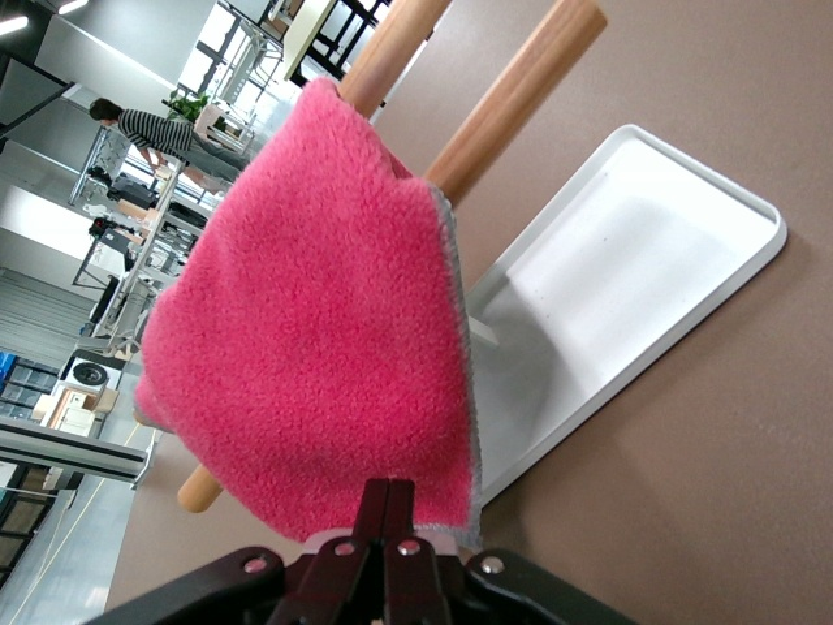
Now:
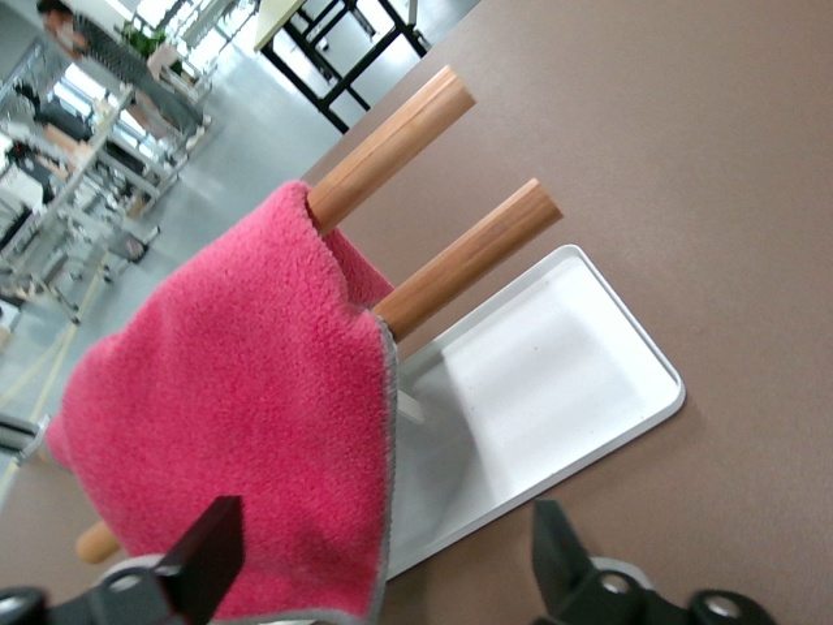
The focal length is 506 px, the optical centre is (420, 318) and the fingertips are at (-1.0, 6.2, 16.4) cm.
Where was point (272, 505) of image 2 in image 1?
[350, 408]
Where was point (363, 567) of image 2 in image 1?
[455, 468]
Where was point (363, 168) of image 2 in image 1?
[386, 43]
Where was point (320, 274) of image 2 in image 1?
[358, 138]
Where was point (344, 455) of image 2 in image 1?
[414, 333]
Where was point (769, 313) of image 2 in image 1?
out of view
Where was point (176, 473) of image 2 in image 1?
[252, 391]
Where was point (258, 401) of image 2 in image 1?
[320, 303]
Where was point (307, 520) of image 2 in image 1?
[388, 417]
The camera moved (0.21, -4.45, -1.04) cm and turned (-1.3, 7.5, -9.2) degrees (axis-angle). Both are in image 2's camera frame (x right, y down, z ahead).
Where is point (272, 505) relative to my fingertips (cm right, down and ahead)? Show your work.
In image 1: (350, 408)
Lens distortion: small
With the camera's turn undone = (350, 408) rotated by (1.3, -7.5, 9.2) degrees = (268, 381)
Disparity in y = 381 - 505 = -124 px
Pixels from centre = 381 - 318 = 63 px
Depth = (focal length * move down - pixels from centre * move ahead) / disparity = (506 * (-4.45) - 63 * (-1.04)) / (-124) = (-2251.7 - (-65.52)) / (-124) = -2186.18 / (-124) = 17.6 cm
Right of the camera = (x - centre x) * depth / focal length = (272 - 420) * 17.6 / 506 = -5.1 cm
Down from the camera = (y - centre y) * depth / focal length = (505 - 318) * 17.6 / 506 = 6.5 cm
Offset = (right, down, depth) - fingertips = (-5.1, 6.5, 17.6) - (-1.0, 6.2, 16.4) = (-4.1, 0.3, 1.2) cm
Between the fingers? maybe
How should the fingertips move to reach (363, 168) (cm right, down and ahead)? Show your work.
In image 1: (386, 43)
Lens distortion: small
With the camera's turn undone = (386, 43) rotated by (1.3, -7.5, 9.2) degrees = (365, 17)
Disparity in y = 17 - 168 = -151 px
Pixels from centre = 17 - 318 = -301 px
Depth = (focal length * move down - pixels from centre * move ahead) / disparity = (506 * (-4.45) - (-301) * (-1.04)) / (-151) = (-2251.7 - 313.04) / (-151) = -2564.74 / (-151) = 17.0 cm
Right of the camera = (x - centre x) * depth / focal length = (363 - 420) * 17.0 / 506 = -1.9 cm
Down from the camera = (y - centre y) * depth / focal length = (168 - 318) * 17.0 / 506 = -5.0 cm
Offset = (right, down, depth) - fingertips = (-1.9, -5.0, 17.0) - (-1.0, 6.2, 16.4) = (-0.9, -11.2, 0.6) cm
Between the fingers? no
